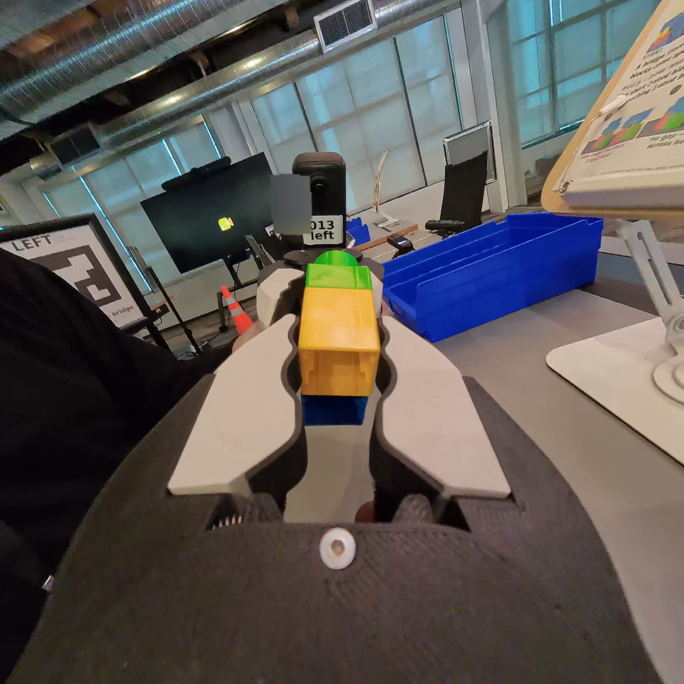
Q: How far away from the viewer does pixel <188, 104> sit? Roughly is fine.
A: 3.83 meters
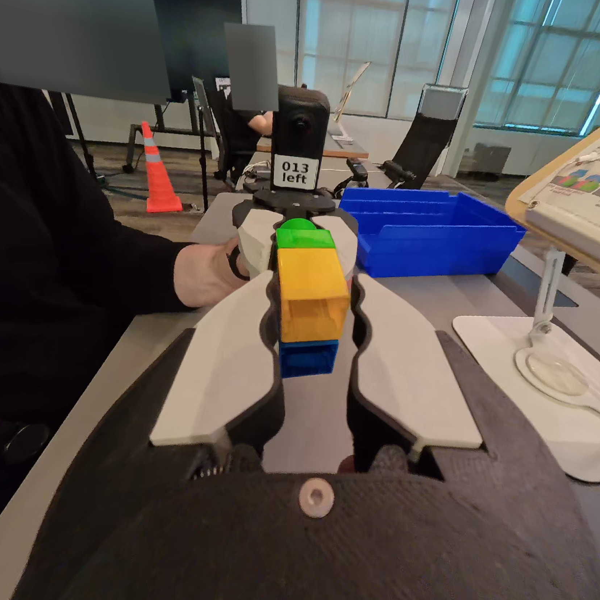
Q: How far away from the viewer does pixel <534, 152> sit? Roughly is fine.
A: 4.64 meters
